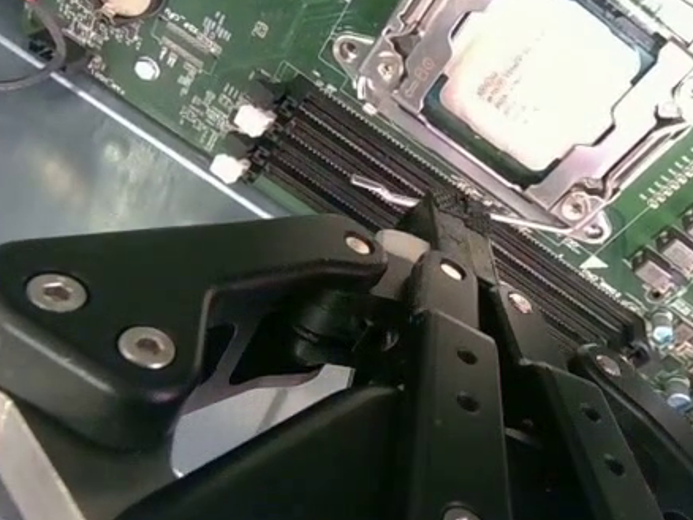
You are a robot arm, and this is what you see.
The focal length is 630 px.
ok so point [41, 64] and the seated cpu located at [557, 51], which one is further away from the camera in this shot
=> point [41, 64]
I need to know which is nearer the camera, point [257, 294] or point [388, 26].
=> point [257, 294]
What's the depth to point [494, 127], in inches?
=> 6.9
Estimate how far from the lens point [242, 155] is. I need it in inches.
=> 7.8
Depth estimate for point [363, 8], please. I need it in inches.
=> 7.0
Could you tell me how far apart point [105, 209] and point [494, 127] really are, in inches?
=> 4.6
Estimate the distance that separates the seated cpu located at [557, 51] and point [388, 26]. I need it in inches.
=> 1.8
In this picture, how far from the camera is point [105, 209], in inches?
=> 7.5
